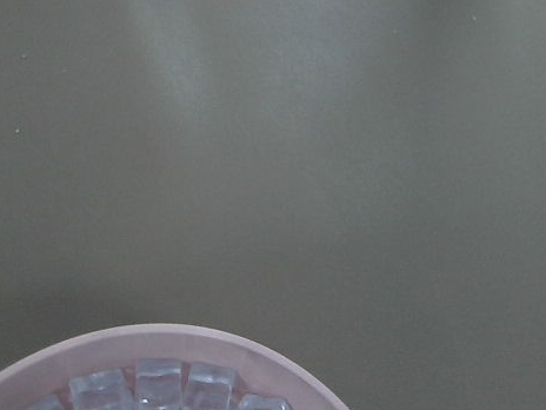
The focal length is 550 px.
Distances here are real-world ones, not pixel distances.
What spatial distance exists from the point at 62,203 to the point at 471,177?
0.271 m

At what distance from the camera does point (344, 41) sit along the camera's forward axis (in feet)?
1.346

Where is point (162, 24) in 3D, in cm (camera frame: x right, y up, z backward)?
(-7.8, 12.9, -38.6)

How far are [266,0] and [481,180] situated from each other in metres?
0.204

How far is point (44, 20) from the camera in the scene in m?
0.369

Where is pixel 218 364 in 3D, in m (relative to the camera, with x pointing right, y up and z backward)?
(-0.024, -0.070, -0.242)

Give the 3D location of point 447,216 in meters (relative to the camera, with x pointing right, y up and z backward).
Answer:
(0.116, -0.007, -0.370)

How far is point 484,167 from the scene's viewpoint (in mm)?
390

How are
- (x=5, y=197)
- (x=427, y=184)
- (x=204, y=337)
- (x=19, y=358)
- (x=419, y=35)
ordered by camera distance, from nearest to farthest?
1. (x=204, y=337)
2. (x=19, y=358)
3. (x=5, y=197)
4. (x=427, y=184)
5. (x=419, y=35)

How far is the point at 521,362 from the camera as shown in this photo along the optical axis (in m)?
0.340

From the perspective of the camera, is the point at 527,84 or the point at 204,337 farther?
the point at 527,84

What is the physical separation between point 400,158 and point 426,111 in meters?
0.047

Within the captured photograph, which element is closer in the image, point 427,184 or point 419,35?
point 427,184

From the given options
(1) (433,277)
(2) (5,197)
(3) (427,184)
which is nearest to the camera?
(2) (5,197)

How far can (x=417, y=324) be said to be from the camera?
33.7 cm

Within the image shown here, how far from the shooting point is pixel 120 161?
341 mm

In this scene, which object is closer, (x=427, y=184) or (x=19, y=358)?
(x=19, y=358)

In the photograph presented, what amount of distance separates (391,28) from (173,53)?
0.169m

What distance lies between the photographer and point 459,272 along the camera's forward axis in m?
0.356

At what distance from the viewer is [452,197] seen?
37.6 centimetres

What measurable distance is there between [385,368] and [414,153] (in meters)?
0.148

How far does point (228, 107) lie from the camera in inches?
14.58

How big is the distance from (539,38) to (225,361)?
1.224ft
